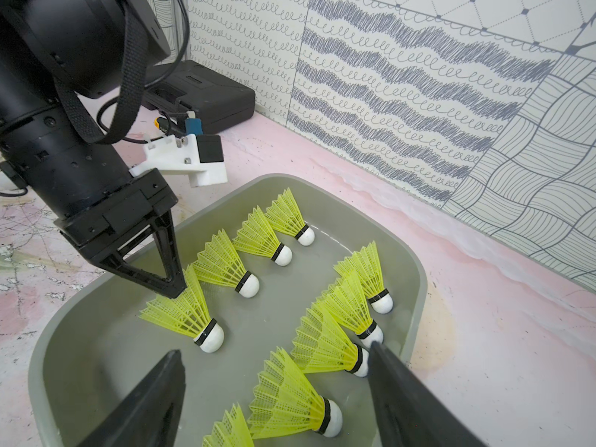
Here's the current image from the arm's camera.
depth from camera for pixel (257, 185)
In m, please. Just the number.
0.358

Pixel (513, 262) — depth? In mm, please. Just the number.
473

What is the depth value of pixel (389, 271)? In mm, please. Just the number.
352

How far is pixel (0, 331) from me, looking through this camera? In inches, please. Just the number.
8.5

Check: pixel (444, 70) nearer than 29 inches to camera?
Yes

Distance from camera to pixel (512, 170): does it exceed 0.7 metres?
No

